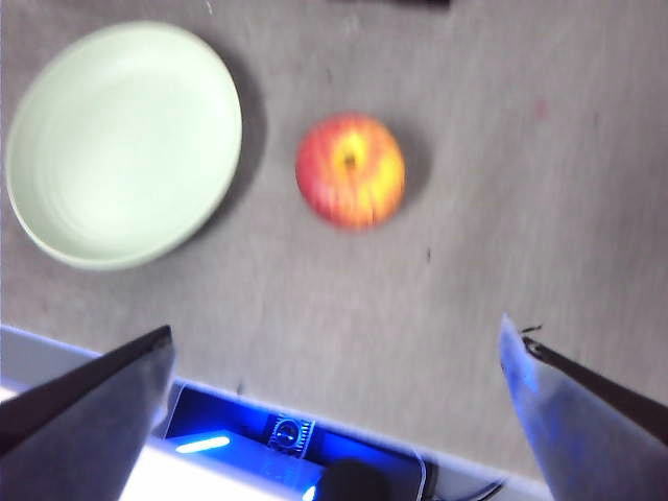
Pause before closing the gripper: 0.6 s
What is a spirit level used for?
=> Checking that a surface is level
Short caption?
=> Red and yellow apple on a grey surface
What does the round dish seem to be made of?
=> It looks like smooth plastic or glazed ceramic.
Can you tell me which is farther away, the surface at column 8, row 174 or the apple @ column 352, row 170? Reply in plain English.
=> That would be the surface at column 8, row 174.
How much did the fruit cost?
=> Can't tell from the photo
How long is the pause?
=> The pause is 0.6 s.
